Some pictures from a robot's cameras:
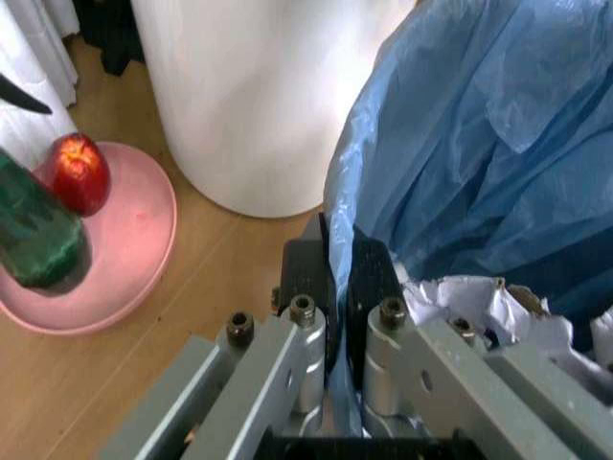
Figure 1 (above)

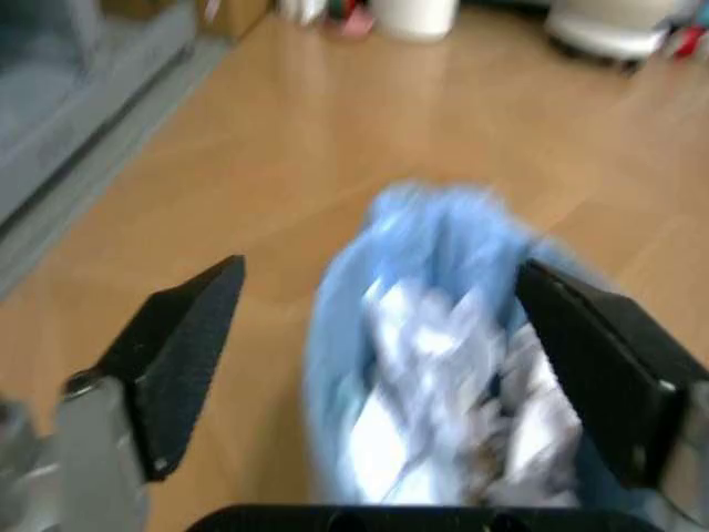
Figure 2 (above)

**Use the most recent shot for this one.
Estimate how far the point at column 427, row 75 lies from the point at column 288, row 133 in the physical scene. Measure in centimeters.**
55.5

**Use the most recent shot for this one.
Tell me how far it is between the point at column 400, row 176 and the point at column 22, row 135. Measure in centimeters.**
71.0

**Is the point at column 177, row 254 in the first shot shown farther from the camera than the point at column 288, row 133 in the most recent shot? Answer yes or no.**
no

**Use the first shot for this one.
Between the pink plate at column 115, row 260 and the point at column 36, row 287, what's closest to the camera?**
point at column 36, row 287

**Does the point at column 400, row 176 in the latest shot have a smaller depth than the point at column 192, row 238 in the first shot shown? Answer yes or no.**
no

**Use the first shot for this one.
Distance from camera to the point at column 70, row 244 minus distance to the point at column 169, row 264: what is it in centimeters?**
-7.6

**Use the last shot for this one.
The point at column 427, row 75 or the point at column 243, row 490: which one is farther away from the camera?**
point at column 427, row 75

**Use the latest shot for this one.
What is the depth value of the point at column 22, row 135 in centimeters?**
60.6

